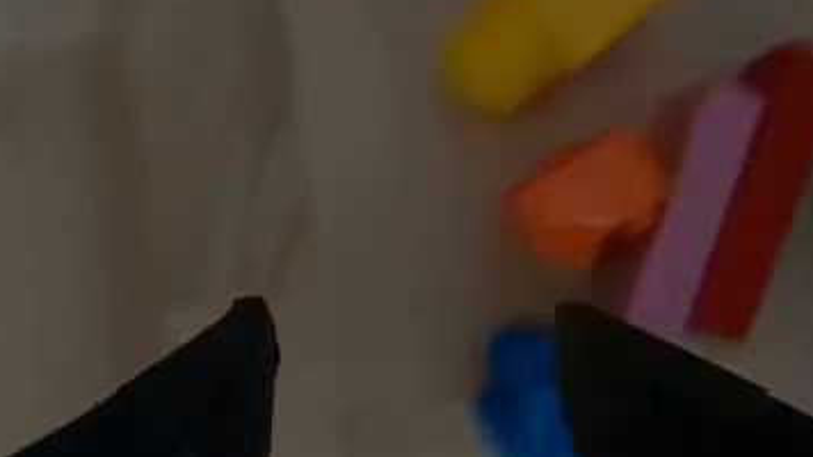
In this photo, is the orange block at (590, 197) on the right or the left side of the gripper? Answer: right
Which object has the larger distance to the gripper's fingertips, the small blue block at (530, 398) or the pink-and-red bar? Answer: pink-and-red bar
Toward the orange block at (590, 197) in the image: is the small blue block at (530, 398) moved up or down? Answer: up
